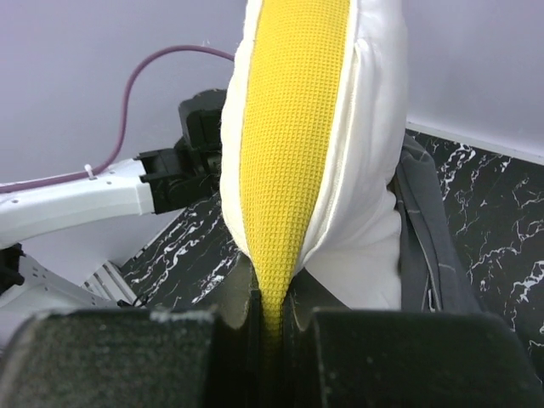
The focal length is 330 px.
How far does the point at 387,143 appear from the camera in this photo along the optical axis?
0.374ft

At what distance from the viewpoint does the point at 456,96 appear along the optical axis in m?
0.68

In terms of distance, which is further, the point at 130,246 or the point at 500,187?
the point at 130,246

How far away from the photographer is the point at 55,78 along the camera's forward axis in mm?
622

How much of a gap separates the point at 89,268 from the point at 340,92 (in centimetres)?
90.3

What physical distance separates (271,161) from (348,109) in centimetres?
2.9

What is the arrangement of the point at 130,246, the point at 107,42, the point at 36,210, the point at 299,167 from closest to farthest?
the point at 299,167 < the point at 36,210 < the point at 107,42 < the point at 130,246

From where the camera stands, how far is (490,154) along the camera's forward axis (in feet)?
2.24

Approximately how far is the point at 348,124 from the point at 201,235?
74.2 cm

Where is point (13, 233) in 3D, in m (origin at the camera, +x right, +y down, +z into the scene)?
(-0.289, 0.028, 0.362)

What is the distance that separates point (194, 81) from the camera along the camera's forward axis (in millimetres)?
823

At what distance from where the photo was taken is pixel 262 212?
9.7 cm

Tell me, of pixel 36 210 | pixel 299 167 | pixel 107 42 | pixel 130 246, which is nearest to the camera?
pixel 299 167

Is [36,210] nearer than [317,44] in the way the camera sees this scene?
No

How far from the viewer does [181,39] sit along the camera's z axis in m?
0.76

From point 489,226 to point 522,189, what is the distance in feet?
0.35

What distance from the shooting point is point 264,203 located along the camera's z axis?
97 mm

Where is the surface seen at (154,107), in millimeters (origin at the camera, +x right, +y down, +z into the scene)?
(-284, -235, 778)

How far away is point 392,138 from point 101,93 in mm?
731

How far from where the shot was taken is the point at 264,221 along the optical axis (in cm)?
9.7

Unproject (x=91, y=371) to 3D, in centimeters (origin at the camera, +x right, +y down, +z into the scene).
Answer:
(-1.7, 1.5, 3.1)

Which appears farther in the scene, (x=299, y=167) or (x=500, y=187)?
(x=500, y=187)
